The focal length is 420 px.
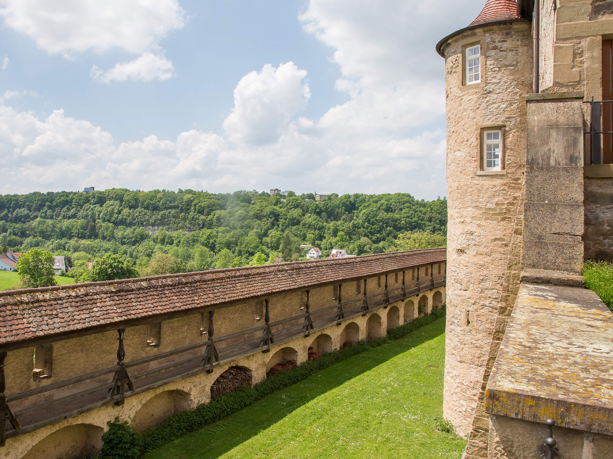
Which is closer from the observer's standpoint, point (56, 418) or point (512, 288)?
point (512, 288)

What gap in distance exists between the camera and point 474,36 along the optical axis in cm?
1270

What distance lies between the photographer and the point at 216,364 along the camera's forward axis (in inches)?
570

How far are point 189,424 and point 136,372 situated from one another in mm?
2414

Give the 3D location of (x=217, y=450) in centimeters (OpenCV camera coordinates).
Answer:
(-264, 654, 1238)

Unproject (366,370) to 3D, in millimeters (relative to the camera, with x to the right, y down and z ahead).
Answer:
(2881, 6802, 20479)

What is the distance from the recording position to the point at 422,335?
1101 inches

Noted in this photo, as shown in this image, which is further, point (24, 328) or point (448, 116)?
point (448, 116)

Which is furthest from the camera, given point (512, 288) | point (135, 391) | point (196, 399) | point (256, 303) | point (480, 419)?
point (256, 303)

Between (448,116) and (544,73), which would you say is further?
(448,116)

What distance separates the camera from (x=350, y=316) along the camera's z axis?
75.7 ft

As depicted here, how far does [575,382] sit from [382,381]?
57.3 feet

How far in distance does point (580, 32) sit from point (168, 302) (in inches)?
484

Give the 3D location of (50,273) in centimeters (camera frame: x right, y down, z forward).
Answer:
(-4113, 711, 6666)

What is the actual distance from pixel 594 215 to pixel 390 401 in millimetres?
12566

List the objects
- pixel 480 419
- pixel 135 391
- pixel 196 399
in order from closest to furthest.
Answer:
pixel 480 419
pixel 135 391
pixel 196 399

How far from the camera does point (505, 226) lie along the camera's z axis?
40.0ft

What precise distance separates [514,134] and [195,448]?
42.9ft

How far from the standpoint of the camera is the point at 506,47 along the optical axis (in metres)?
12.3

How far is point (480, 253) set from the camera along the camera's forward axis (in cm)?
1264

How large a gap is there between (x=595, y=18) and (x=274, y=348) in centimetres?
1483

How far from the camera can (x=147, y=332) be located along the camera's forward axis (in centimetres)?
1370

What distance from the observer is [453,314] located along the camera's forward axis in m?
13.5
